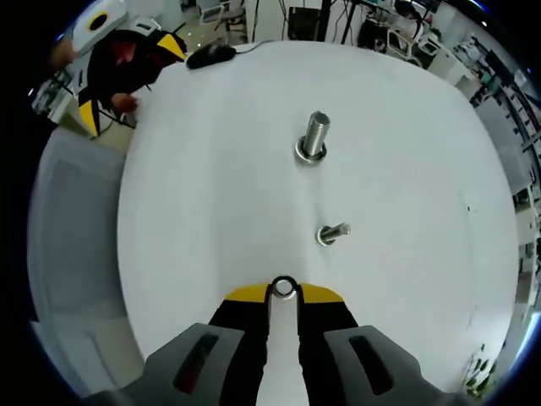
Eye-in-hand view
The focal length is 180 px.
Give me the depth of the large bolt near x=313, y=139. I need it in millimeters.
Close to 159 mm.
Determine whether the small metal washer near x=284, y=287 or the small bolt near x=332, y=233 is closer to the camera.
Going with the small metal washer.
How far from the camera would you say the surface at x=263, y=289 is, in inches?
Approximately 3.8 in.
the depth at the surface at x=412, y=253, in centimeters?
About 17.1 cm.
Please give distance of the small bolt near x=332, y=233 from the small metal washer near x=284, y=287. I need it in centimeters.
Roughly 5.8 cm.
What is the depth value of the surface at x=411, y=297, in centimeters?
I'd say 15.6 cm.
